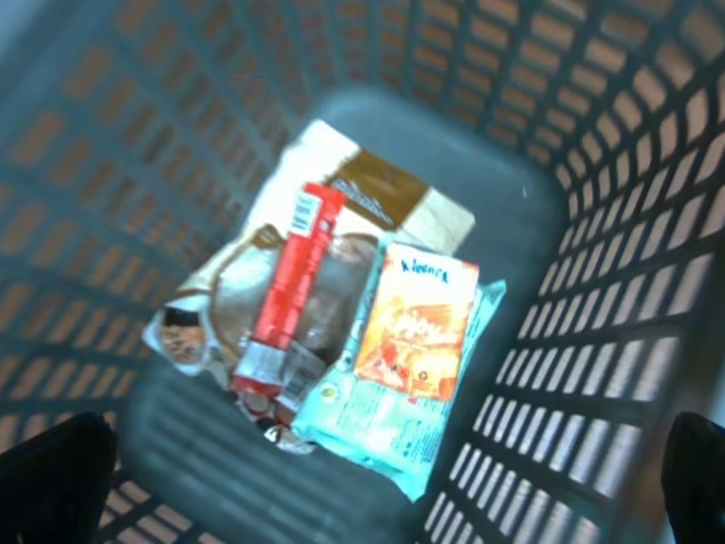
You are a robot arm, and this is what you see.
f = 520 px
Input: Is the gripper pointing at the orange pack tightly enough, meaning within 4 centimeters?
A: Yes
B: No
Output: B
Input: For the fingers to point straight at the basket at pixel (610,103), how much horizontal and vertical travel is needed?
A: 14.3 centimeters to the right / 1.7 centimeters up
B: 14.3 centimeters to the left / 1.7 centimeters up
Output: A
